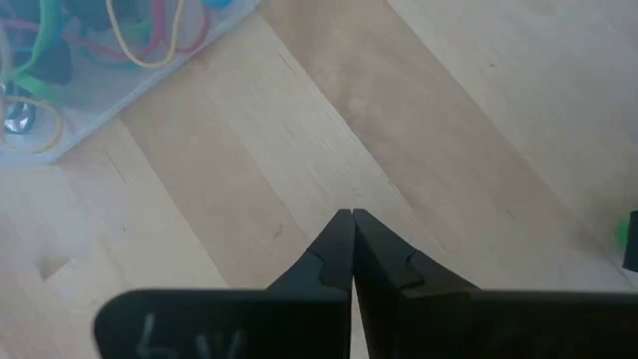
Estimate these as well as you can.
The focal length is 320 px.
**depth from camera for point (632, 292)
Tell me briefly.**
The camera is 12.1 cm from point (632, 292).

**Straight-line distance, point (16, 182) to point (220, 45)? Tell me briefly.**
About 14.8 cm apart.

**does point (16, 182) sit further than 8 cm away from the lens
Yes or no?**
Yes.

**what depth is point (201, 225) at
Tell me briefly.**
The camera is 16.2 cm from point (201, 225).

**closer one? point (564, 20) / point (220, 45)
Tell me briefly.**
Going with point (564, 20).

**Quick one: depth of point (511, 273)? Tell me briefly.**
Estimated at 13.0 cm.

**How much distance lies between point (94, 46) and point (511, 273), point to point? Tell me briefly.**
Just about 23.0 cm.

